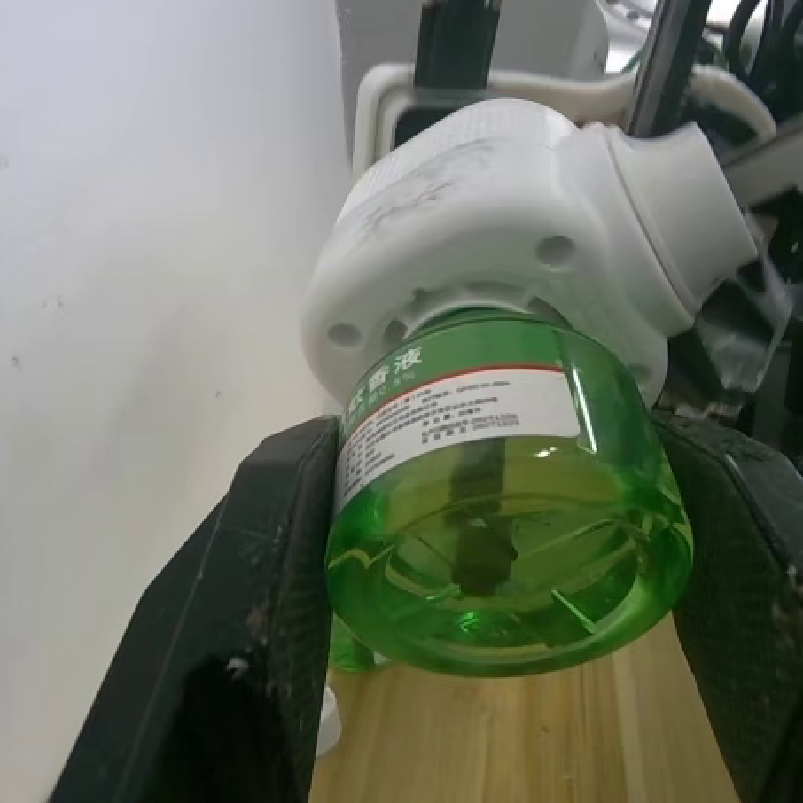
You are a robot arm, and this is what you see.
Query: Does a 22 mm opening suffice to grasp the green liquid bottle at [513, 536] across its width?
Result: Nope
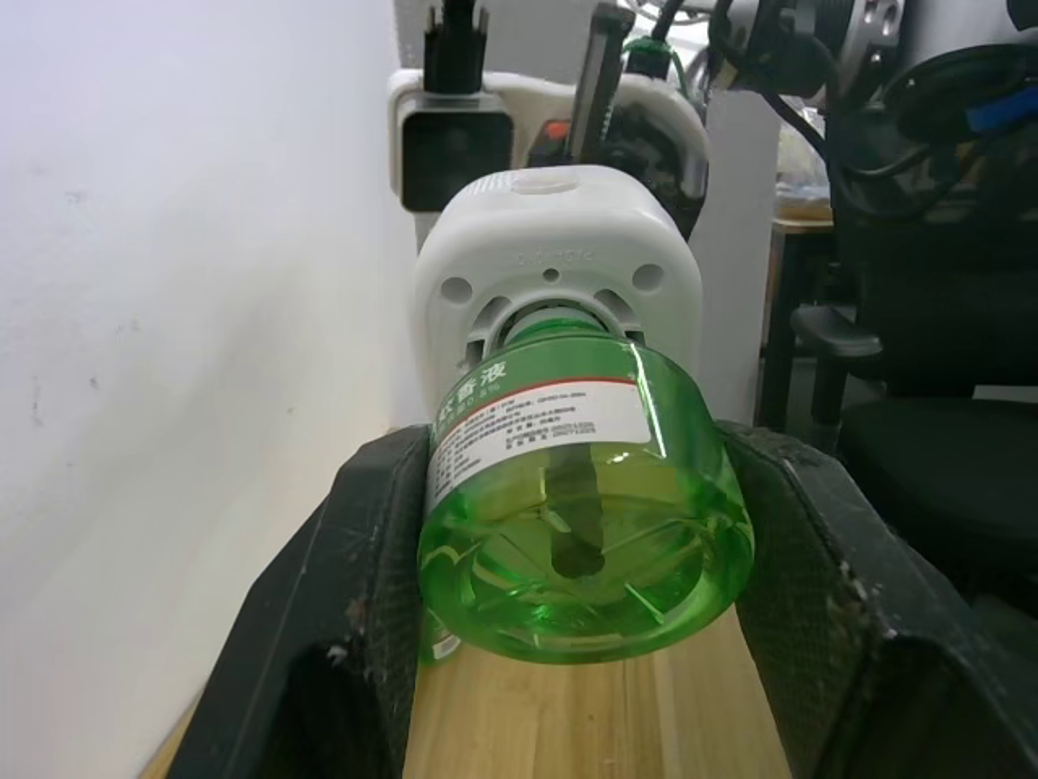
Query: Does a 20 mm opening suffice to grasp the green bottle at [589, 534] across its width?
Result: Nope
